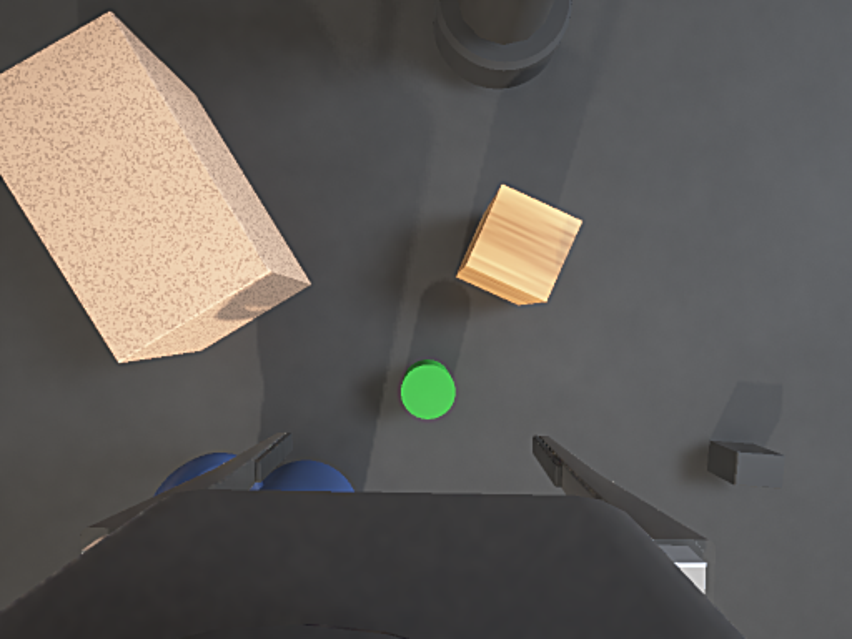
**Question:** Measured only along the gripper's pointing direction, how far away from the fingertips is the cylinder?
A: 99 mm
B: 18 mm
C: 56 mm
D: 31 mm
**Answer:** C

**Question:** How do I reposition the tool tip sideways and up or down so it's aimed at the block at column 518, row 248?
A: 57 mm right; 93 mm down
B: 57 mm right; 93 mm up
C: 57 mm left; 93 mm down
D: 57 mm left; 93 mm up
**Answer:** B

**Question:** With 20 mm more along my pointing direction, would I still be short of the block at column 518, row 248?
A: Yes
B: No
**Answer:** A

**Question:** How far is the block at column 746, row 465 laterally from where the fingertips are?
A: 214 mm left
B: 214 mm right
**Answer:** B

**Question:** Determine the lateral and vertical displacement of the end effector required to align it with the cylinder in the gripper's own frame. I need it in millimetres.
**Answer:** 7 mm right; 10 mm up

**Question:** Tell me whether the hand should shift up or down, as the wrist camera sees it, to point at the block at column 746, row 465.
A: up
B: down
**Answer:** B

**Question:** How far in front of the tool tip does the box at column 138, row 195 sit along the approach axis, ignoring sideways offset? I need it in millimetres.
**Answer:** 15 mm

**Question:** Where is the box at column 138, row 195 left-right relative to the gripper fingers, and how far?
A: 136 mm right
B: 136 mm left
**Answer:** B

